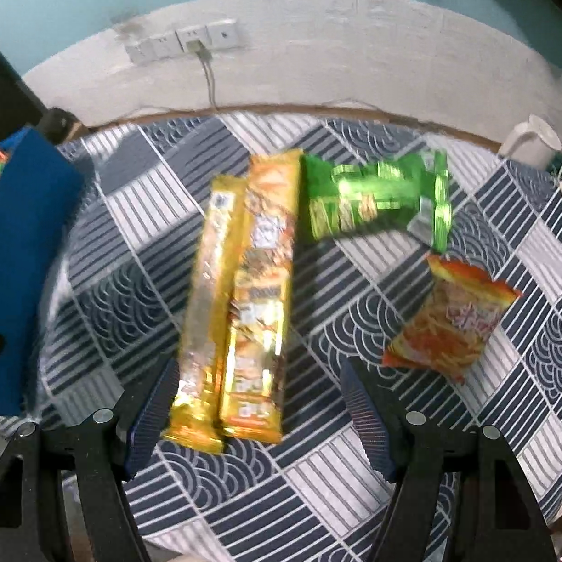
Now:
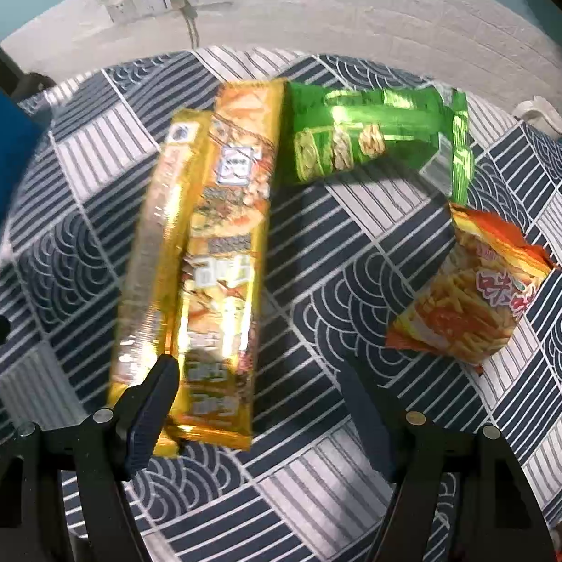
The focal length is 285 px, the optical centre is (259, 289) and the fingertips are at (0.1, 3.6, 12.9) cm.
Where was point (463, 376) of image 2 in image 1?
[448, 386]
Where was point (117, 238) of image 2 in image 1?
[169, 283]
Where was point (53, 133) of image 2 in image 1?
[101, 187]
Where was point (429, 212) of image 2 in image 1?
[416, 257]
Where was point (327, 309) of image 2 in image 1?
[337, 337]
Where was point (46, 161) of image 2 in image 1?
[98, 212]
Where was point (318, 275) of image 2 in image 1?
[330, 312]
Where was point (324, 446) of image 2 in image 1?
[336, 442]
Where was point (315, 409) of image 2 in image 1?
[329, 413]
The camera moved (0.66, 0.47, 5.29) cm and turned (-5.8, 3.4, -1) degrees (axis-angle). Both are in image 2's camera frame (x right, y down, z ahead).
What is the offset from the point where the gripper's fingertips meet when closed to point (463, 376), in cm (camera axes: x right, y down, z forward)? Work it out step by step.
In image 1: (448, 386)
Lens distortion: large, but it has little effect on this depth
Corrected for the turn = (448, 386) rotated by (5.8, -3.4, 1) degrees = (418, 355)
Parallax in x = 418 − 463 = -45 px
Pixels from centre = 418 − 259 = 159 px
Depth = (focal length × move right − pixels from centre × move ahead) / parallax = (285 × 0.66 − 159 × 5.29) / (-45) = (188.1 − 841.11) / (-45) = -653.01 / (-45) = 14.5 cm
Right of the camera ≈ 13.4 cm
Down from the camera ≈ 5.7 cm
Offset = (right, down, depth) − fingertips = (13.4, 5.7, 14.5) − (0.1, 3.6, 12.9) = (13.3, 2.1, 1.6) cm
Between the fingers? no
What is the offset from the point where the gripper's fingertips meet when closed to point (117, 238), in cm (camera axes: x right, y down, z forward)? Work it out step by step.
In image 1: (169, 283)
Lens distortion: too large to triangulate
Depth by eye ≈ 17.0 cm
Right of the camera ≈ -9.4 cm
Down from the camera ≈ -3.4 cm
Offset = (right, down, depth) − fingertips = (-9.4, -3.4, 17.0) − (0.1, 3.6, 12.9) = (-9.5, -7.0, 4.1) cm
Between the fingers? no
